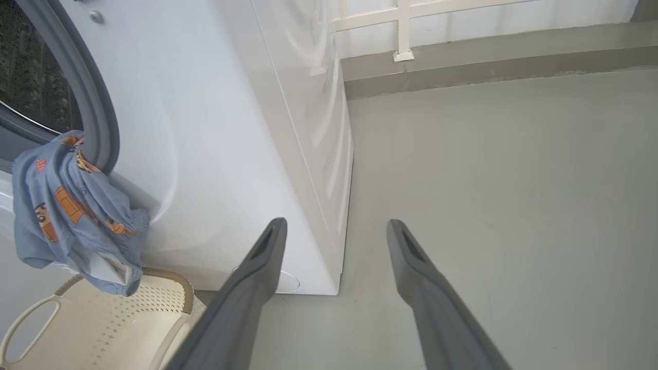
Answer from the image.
### What's the range from the camera to point [576, 286] (centimeters)? Round it. Answer in JSON.
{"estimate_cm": 32}

### Would you say point [366, 50] is behind point [541, 145], depth-wise, from the camera's view? Answer in JSON.
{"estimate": true}

### How far away from the viewer does point [457, 315] sit (centimeters)? Round it. Answer in JSON.
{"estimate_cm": 6}

### Looking at this photo, what's the depth of point [197, 129] (centimeters)? Round it. Answer in JSON.
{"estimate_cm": 19}

### which is deeper point [202, 140] or point [576, 354]
Answer in JSON.
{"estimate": "point [576, 354]"}

